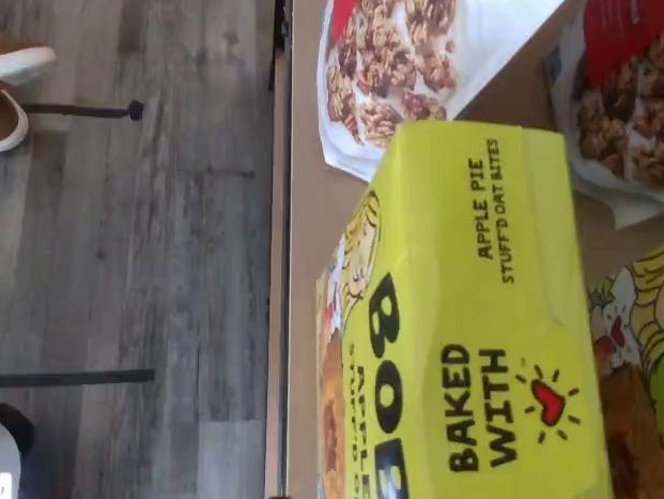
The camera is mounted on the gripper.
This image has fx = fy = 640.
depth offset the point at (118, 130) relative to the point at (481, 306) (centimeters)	98.0
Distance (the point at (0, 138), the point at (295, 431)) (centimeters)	97.4
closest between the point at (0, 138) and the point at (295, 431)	point at (295, 431)
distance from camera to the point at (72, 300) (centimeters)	102.2
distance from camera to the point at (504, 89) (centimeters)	37.8
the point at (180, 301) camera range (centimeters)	104.1
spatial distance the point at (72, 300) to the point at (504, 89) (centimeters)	83.8
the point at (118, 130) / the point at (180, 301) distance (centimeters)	33.2
